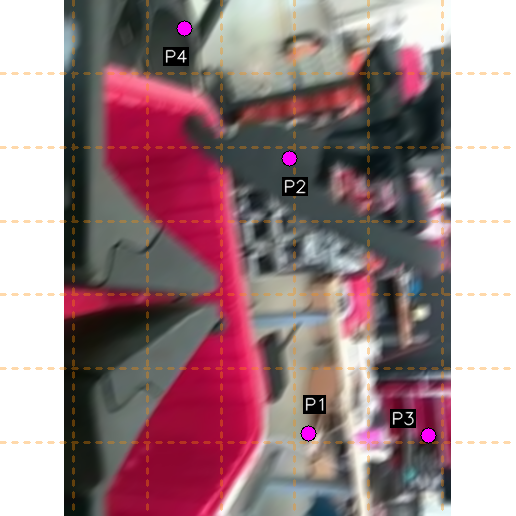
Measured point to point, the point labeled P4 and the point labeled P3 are 15.1ft apart.
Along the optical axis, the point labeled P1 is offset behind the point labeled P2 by 11.8ft.
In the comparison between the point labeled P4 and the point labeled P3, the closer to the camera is the point labeled P4.
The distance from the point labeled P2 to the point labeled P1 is 13.0ft.
